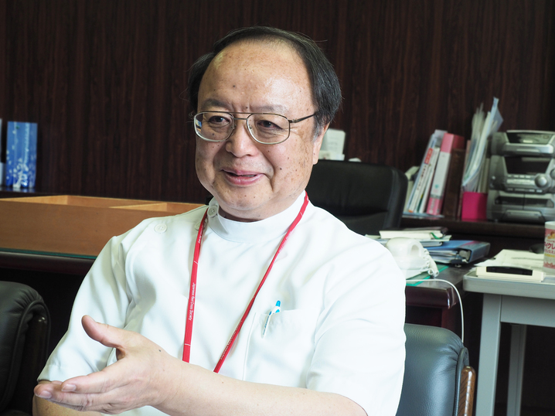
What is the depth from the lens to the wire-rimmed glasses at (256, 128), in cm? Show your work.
Opposite edges: (196, 113), (309, 117)
Real span across the view ≈ 14.5 cm
Span in pixels = √((309 - 196)² + (117 - 113)²) = 113 px
Focal length ≈ 1070 px
Depth = focal length · real span / span in pixels = 1070 · 14.5 / 113 = 137.3 cm
